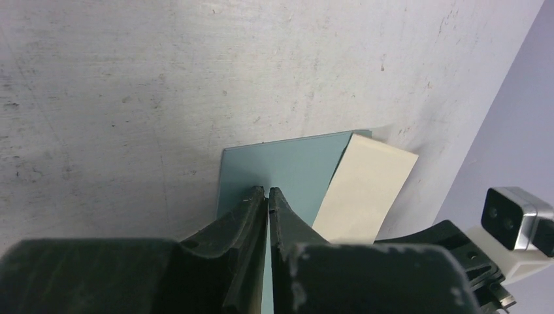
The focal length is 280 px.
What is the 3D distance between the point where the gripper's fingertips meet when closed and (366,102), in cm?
9.5

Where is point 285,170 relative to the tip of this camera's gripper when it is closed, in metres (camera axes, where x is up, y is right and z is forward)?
(0.011, 0.011, 0.010)

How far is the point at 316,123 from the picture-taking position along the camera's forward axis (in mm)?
160

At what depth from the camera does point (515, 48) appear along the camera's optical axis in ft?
1.35

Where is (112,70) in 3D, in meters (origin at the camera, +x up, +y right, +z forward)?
(0.026, -0.048, 0.082)

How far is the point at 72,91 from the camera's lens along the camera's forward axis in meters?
0.08

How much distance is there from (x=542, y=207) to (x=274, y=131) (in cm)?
22.1

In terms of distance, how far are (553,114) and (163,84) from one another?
627 millimetres

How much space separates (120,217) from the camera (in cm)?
10.4

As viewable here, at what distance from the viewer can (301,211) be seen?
0.19m

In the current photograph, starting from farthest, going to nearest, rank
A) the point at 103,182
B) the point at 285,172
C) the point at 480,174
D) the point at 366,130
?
the point at 480,174 → the point at 366,130 → the point at 285,172 → the point at 103,182

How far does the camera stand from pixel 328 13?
0.426 ft

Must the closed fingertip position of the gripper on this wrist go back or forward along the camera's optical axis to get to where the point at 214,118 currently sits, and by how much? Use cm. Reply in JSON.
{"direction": "back", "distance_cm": 3.6}

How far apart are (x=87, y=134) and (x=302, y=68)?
0.09m

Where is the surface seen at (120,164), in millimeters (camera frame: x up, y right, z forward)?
(-1, -53, 96)

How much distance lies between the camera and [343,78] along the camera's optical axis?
6.29 inches

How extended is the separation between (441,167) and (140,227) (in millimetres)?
428

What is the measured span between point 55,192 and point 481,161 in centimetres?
66.3

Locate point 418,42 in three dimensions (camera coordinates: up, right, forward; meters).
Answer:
(0.084, 0.102, 0.200)

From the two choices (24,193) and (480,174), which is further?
(480,174)

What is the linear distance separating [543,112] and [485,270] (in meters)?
0.44

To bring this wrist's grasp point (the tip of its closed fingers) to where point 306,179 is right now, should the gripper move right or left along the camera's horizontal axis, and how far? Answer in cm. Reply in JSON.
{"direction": "right", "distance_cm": 2.5}

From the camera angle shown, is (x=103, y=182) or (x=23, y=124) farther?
(x=103, y=182)

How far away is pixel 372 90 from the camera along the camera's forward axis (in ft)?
0.61

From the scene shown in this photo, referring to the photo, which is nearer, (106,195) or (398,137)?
(106,195)

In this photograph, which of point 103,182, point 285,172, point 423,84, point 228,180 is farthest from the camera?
point 423,84

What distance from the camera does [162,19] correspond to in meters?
0.09
